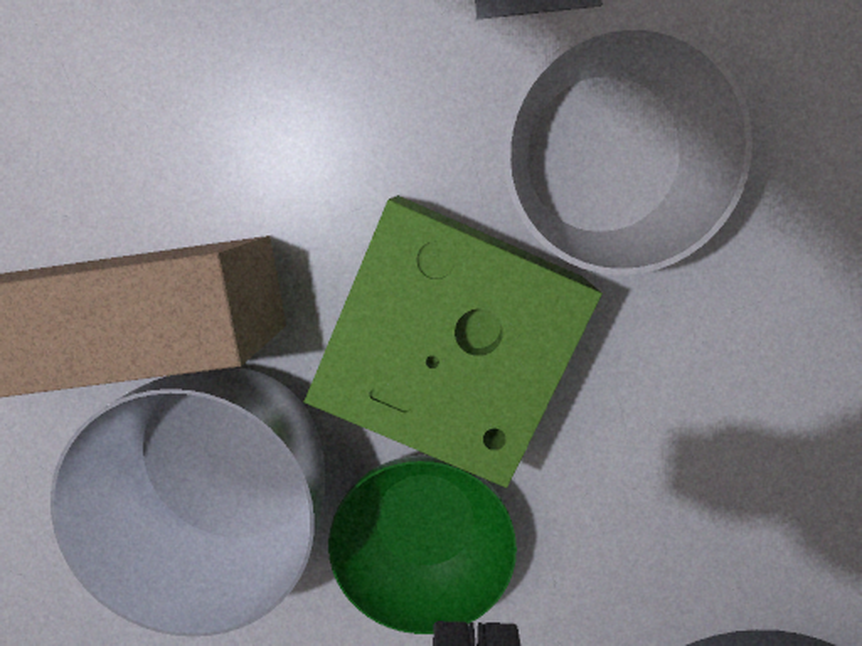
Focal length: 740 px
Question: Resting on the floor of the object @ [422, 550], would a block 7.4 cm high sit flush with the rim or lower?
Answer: No.

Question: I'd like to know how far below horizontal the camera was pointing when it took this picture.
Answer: 78°.

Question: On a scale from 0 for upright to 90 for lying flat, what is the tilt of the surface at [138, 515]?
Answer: 12°.

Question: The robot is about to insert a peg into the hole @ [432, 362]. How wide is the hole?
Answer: 0.7 cm.

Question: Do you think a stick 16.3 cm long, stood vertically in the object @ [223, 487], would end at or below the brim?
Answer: No.

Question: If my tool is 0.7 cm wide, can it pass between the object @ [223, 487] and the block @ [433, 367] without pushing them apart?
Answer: Yes.

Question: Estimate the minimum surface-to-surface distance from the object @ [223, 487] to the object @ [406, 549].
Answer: 0.8 cm.

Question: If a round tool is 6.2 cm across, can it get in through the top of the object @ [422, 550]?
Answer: Yes.

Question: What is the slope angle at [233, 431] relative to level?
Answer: 0°.

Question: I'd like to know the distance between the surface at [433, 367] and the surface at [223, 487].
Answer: 16.6 cm.

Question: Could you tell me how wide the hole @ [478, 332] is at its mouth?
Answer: 2.4 cm.

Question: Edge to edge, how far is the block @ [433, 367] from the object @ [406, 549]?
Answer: 0.9 cm.

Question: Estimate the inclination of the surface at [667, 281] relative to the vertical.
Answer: 90°.

